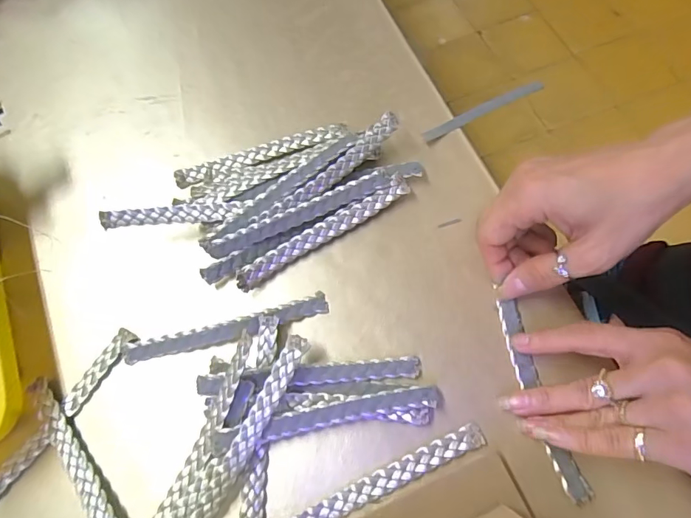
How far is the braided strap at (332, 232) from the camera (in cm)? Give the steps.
Edge pixels: (237, 285), (406, 182)
Actual size ≈ 13.8 cm
Size in the image = √((406 − 237)² + (285 − 182)²) = 198 px
Focal length ≈ 460 px
Distance from the camera = focal length × actual size / size in the image = 460 × 13.8 / 198 = 32.1 cm
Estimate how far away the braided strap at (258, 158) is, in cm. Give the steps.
Edge pixels: (175, 181), (347, 128)
Actual size ≈ 13.8 cm
Size in the image = √((347 − 175)² + (181 − 128)²) = 180 px
Distance from the camera = focal length × actual size / size in the image = 460 × 13.8 / 180 = 35.3 cm
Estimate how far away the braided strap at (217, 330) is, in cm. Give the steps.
Edge pixels: (123, 358), (327, 302)
Actual size ≈ 13.9 cm
Size in the image = √((327 − 123)² + (358 − 302)²) = 212 px
Distance from the camera = focal length × actual size / size in the image = 460 × 13.9 / 212 = 30.2 cm
